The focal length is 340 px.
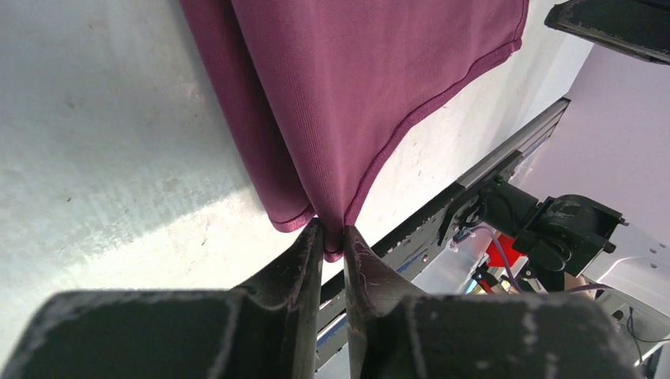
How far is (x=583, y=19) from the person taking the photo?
20.9cm

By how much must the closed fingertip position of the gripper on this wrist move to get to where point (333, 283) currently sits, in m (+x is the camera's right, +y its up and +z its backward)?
(-0.001, -0.058, -0.129)

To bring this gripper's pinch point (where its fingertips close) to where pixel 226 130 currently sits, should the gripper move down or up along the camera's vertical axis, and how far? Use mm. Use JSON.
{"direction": "up", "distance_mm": 40}

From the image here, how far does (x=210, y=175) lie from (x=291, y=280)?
6.7 centimetres

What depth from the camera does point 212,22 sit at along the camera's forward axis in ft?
0.31

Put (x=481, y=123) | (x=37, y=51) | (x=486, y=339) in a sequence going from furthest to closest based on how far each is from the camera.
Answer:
1. (x=481, y=123)
2. (x=37, y=51)
3. (x=486, y=339)

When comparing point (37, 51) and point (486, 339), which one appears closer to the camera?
point (486, 339)

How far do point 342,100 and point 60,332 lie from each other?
0.14m

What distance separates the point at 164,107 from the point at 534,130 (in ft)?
1.84

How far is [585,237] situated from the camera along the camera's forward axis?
0.36 meters

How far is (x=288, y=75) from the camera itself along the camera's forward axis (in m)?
0.12

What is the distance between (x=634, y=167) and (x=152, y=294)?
785 mm

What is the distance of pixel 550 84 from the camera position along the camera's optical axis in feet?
1.50

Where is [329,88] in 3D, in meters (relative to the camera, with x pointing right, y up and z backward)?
(-0.003, 0.042, -0.138)

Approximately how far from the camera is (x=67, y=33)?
7.9 centimetres

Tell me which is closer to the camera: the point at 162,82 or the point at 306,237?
the point at 162,82

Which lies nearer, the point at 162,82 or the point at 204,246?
the point at 162,82

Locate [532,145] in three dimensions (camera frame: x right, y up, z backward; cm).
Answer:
(33.6, 7.8, -57.7)

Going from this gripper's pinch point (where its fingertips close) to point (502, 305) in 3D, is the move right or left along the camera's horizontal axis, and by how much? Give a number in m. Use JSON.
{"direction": "right", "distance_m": 0.018}

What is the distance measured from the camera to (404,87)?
188mm

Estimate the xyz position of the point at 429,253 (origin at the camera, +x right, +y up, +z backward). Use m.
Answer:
(0.118, -0.080, -0.433)

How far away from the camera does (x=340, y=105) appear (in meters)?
0.15

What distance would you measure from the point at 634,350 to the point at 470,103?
36.27 inches

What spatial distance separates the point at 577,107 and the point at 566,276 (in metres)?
0.38

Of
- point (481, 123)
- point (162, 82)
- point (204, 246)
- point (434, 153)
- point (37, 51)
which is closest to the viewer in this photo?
point (37, 51)

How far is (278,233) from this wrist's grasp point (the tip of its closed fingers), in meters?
0.04

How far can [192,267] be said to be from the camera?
0.493 feet
